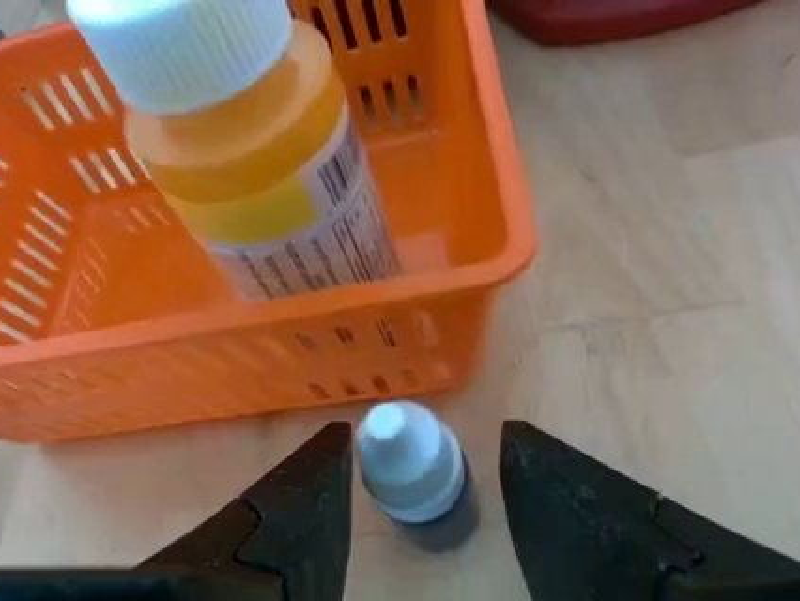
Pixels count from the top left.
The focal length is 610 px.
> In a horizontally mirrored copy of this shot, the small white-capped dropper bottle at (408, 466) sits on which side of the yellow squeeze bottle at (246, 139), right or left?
left
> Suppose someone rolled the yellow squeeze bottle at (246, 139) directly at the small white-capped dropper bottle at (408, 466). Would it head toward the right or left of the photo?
right
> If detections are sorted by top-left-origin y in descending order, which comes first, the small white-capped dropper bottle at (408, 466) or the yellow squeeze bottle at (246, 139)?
the small white-capped dropper bottle
